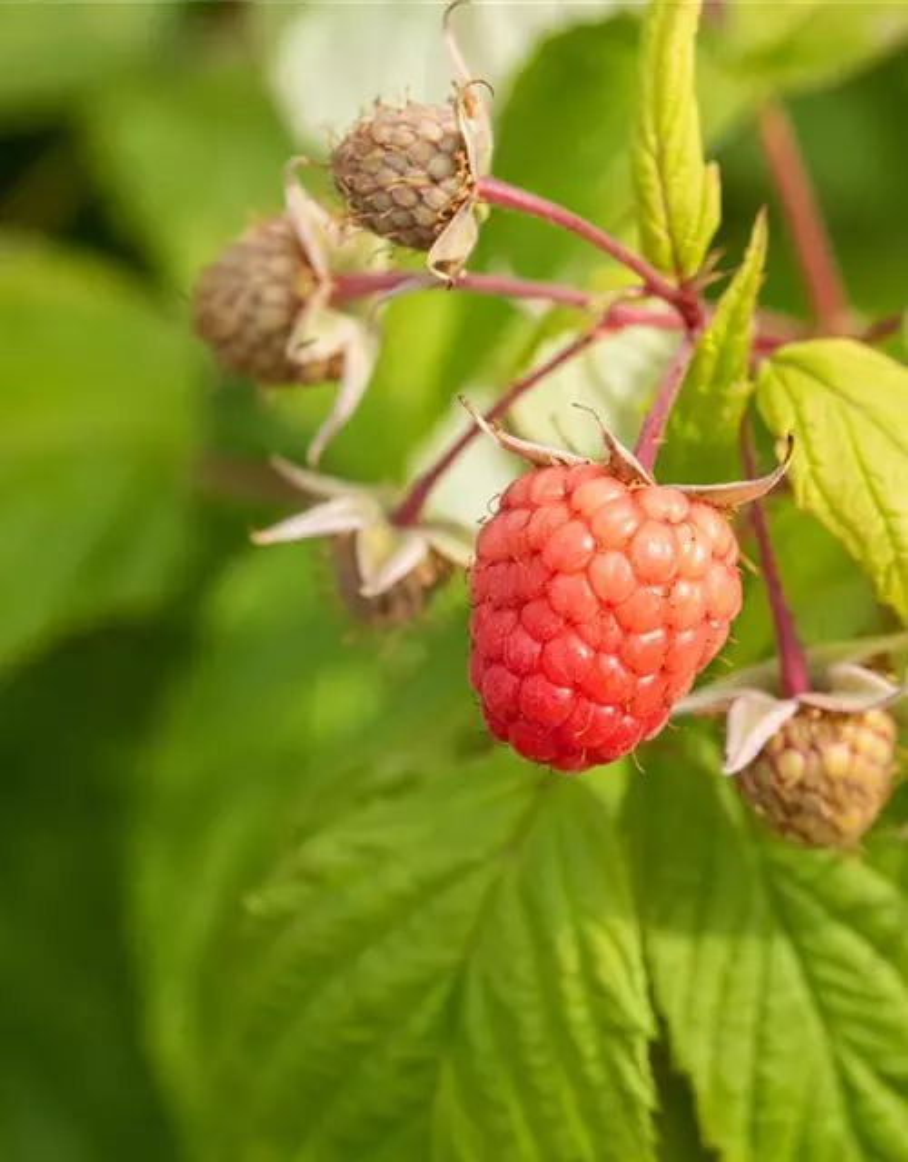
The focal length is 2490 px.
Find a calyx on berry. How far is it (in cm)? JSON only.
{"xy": [632, 467], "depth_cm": 17.2}
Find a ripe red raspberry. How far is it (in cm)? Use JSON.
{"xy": [594, 612], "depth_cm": 16.8}
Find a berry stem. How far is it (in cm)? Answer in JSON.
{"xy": [774, 589], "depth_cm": 18.7}
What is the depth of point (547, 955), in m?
0.205
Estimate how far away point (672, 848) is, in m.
0.204
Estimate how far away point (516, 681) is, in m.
0.168
